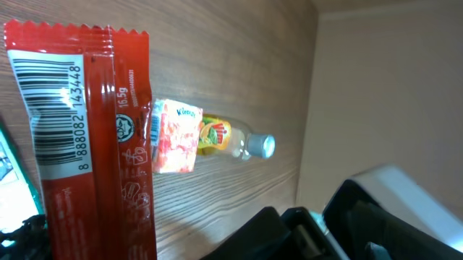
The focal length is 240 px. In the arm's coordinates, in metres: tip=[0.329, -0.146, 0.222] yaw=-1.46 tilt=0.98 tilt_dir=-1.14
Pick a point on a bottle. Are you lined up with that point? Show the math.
Bottle: pixel (227, 136)
Going straight down, the gripper lands at: (34, 135)
Gap right in the picture ≈ 0.183 m
Gap up in the picture ≈ -0.018 m
Picture right, in the arm's axes = (cos(yaw), sin(yaw)) = (cos(-1.46), sin(-1.46)) = (0.111, -0.994)
Picture up, in the arm's axes = (-sin(yaw), cos(yaw)) = (0.994, 0.111)
Move = gap right × picture right + gap up × picture up = 0.183 × (0.111, -0.994) + (-0.018) × (0.994, 0.111) = (0.002, -0.184) m
Target = tip + move = (0.329, -0.146) + (0.002, -0.184) = (0.331, -0.330) m
Length of the move = √(0.002² + (-0.184)²) = 0.184 m
Lined up (within 0.02 m)? 0.184 ≥ 0.02, so no
